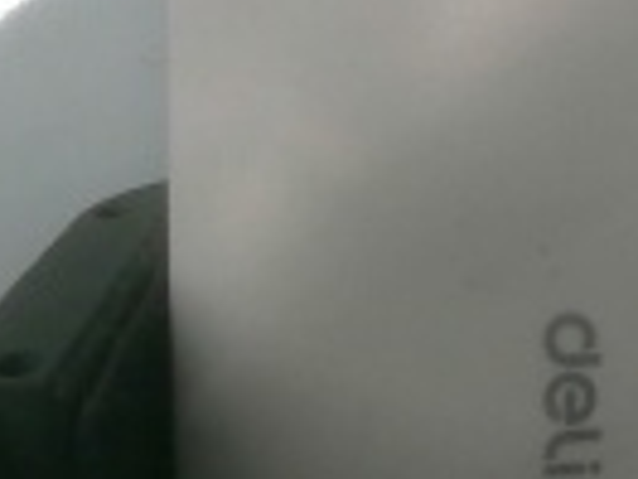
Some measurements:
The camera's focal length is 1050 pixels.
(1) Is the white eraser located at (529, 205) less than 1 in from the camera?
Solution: No.
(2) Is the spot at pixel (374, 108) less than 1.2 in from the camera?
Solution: No.
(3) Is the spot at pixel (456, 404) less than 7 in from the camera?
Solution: Yes.
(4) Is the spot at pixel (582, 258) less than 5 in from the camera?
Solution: Yes.
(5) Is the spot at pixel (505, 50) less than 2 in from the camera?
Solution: No.
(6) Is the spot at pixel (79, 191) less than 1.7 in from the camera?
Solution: No.
